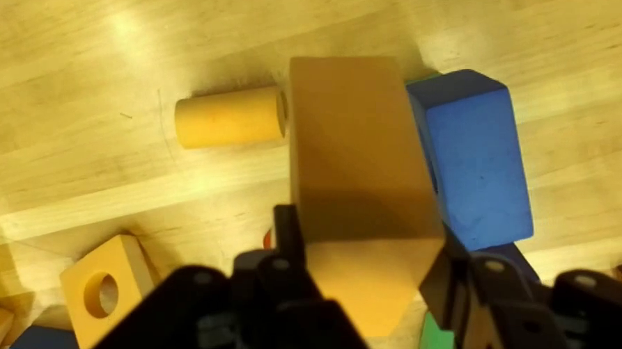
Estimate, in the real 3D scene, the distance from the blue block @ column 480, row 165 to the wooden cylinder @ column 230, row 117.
Estimated: 18.0 centimeters.
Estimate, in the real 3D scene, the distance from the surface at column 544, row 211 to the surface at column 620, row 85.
Estimated: 10.2 centimeters.
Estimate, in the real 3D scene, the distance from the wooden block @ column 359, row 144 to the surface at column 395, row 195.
Estimated: 1.9 centimeters.
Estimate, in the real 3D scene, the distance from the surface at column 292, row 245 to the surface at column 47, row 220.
Estimated: 37.2 centimeters.
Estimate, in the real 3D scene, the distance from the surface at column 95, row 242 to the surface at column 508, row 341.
Estimated: 41.1 centimeters.
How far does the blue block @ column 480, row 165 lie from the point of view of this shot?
It's roughly 24.0 centimeters from the lens.
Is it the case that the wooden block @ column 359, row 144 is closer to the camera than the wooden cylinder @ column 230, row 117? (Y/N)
Y
